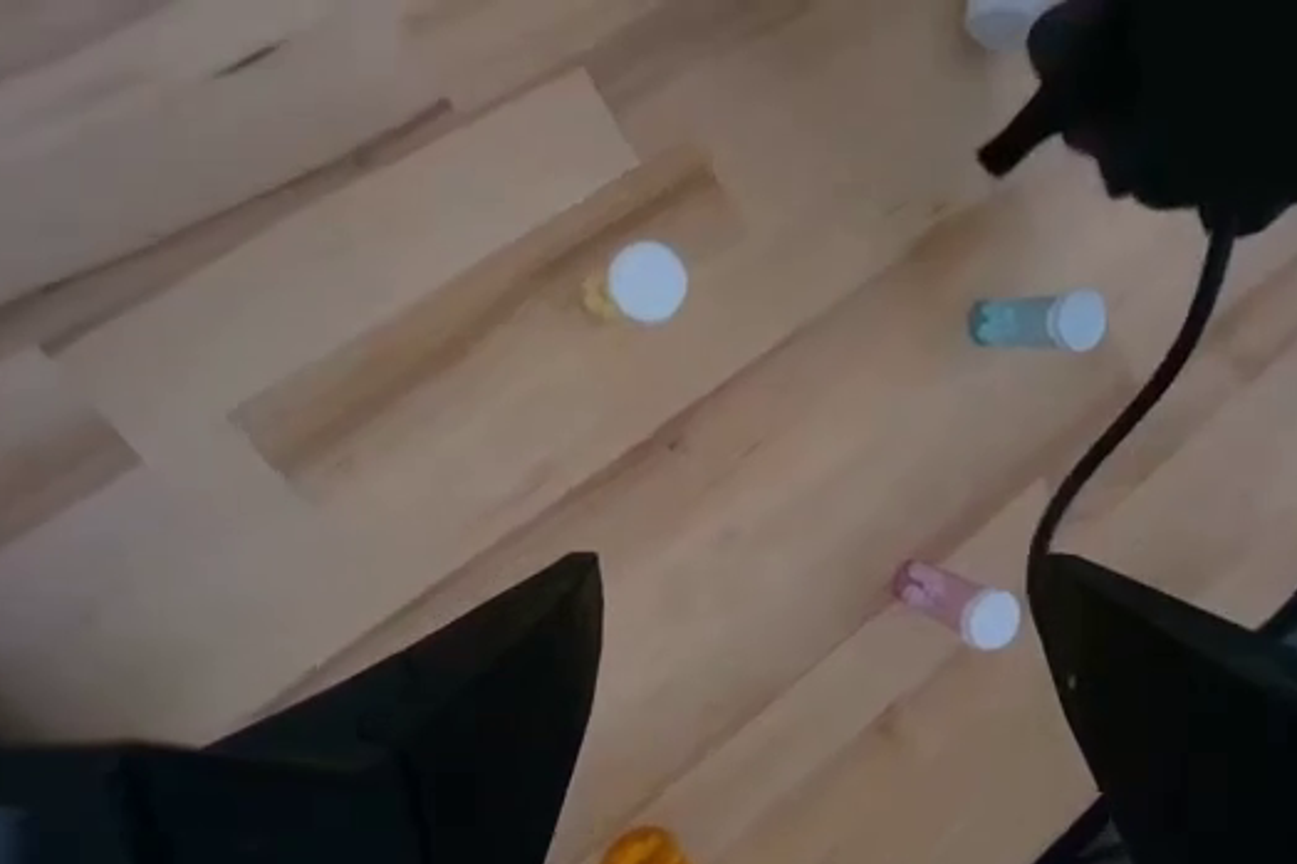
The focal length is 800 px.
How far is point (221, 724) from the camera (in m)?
0.285
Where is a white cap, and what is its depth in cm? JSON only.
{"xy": [644, 283], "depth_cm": 26.2}
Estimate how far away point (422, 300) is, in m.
0.293
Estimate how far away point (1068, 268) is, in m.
0.410
